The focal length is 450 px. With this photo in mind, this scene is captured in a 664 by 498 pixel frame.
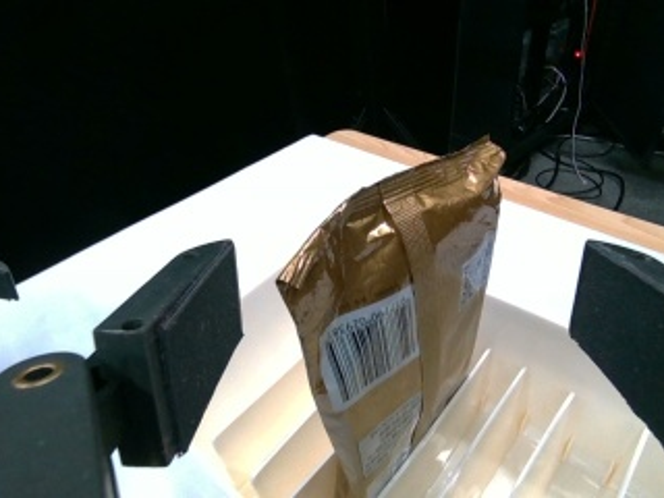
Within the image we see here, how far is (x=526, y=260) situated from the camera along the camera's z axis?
1.196 feet

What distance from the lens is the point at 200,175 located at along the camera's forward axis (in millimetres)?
1287

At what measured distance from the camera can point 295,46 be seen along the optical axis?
1.280 m

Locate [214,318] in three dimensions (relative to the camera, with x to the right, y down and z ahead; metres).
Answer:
(-0.022, 0.013, 0.088)

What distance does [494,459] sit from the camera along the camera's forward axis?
0.227m

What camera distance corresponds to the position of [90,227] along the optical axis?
3.834 ft

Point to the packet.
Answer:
[399,320]

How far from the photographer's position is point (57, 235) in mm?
1128

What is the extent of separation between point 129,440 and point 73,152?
117.5 cm

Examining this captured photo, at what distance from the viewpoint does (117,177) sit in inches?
45.51

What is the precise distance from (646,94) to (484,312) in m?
1.420

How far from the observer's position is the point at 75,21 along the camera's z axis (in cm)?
97.0

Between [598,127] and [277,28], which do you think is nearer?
[277,28]

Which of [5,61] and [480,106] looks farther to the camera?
[480,106]

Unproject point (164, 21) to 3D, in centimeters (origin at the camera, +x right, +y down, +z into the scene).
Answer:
(-38.2, -52.4, 106.6)

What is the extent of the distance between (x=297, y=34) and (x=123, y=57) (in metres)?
0.469

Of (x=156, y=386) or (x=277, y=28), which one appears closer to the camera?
(x=156, y=386)

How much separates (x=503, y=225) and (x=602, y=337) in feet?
1.112
